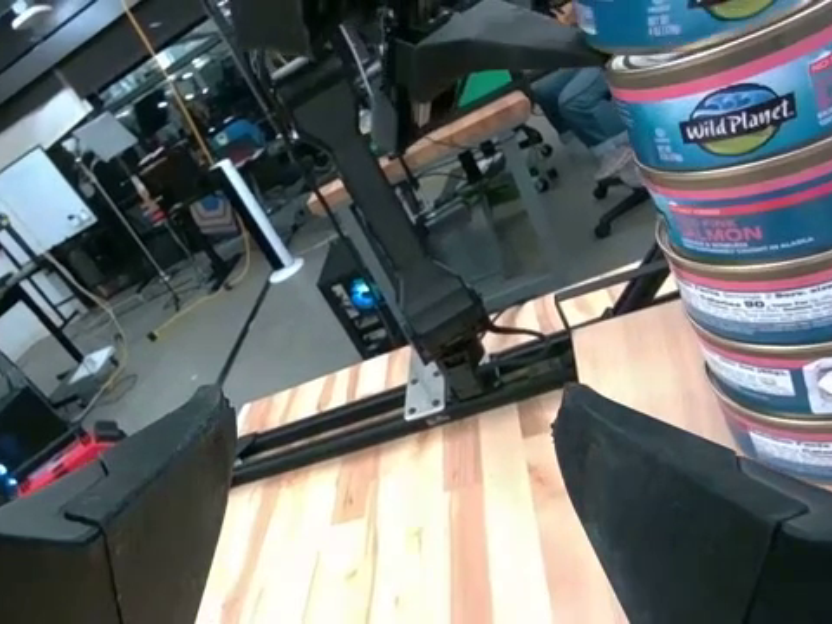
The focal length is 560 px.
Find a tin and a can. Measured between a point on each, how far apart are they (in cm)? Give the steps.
Tin: pixel (812, 300), depth ≈ 20.4 cm
Can: pixel (723, 104), depth ≈ 18.0 cm
Offset across the image ≈ 8.0 cm
Depth offset = 20.4 − 18.0 = 2.4 cm
Total distance = √(offset across the image² + depth offset²) = √(8.0² + 2.4²) = 8.4 cm
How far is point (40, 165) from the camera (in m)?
4.220
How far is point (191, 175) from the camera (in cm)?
458.3
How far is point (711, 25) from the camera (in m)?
0.170
